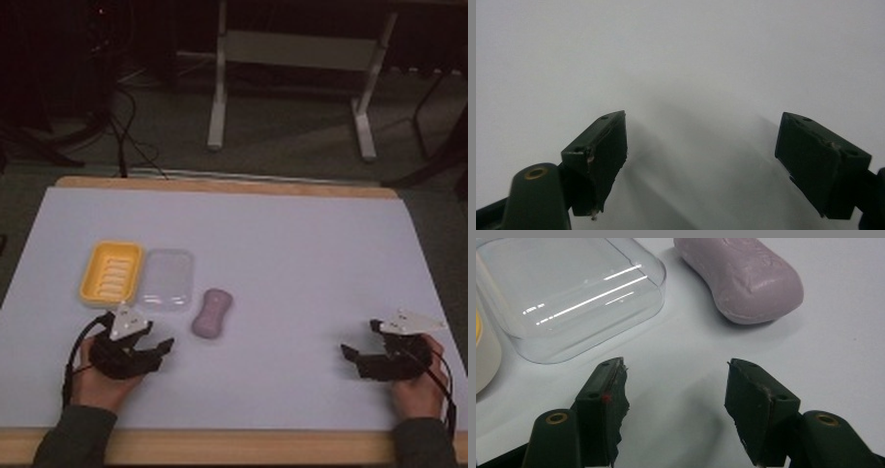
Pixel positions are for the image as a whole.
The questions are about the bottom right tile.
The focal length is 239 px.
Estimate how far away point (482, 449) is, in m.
0.102
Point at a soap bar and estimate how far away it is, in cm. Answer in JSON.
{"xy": [743, 280], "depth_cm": 12.1}
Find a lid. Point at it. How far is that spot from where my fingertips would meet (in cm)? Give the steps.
Where the fingertips would meet: at (674, 385), depth ≈ 11.4 cm
Lid: at (567, 290), depth ≈ 15.4 cm
Ahead = object depth - fingertip depth = 15.4 - 11.4 = 4.0 cm
Right of the fingertips ≈ -6.6 cm
Down from the fingertips ≈ -5.9 cm
Straight-line distance = √(ahead² + right² + down²) = √(4.0² + (-6.6)² + (-5.9)²) = 9.7 cm
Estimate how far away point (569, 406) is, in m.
0.113
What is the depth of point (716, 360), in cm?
13.1
